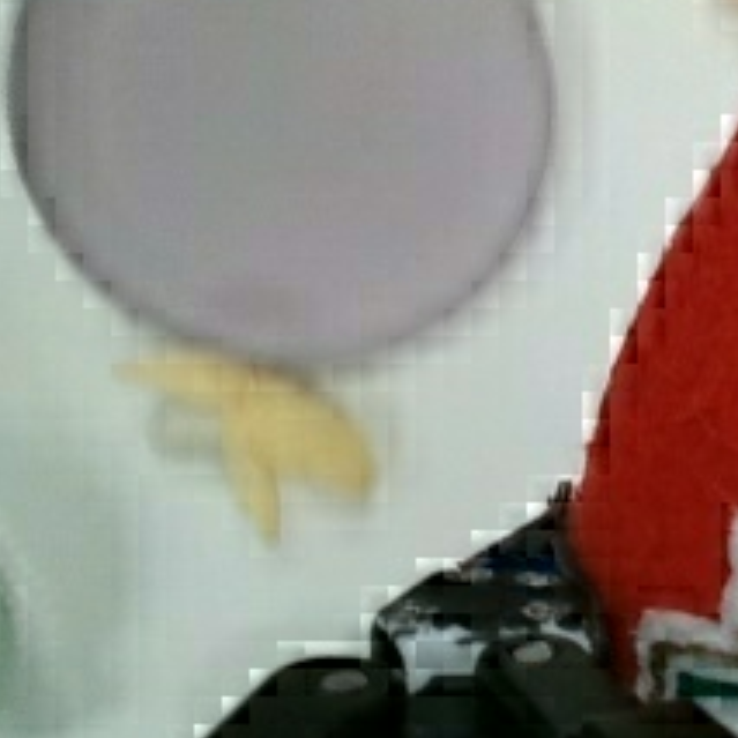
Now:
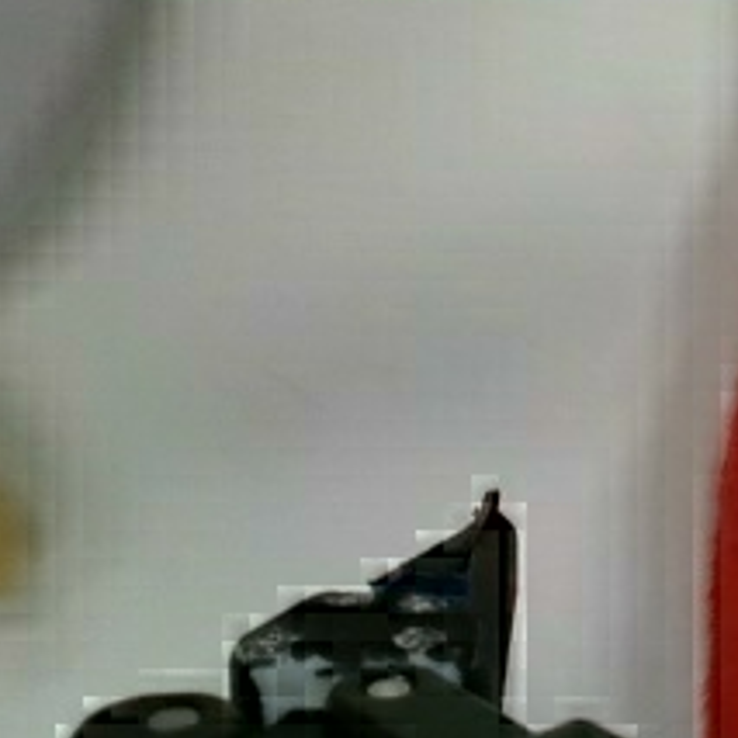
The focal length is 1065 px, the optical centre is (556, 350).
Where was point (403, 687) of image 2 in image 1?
on the gripper
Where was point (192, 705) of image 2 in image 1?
on the gripper
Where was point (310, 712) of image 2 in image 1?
on the gripper
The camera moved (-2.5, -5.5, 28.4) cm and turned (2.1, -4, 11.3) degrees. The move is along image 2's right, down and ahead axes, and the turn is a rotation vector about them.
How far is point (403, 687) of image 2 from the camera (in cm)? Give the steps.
In image 1: it moves with the camera, so can't triangulate
Estimated depth ~ 10.1 cm
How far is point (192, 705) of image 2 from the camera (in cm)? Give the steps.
In image 1: it moves with the camera, so can't triangulate
Estimated depth ~ 9.6 cm
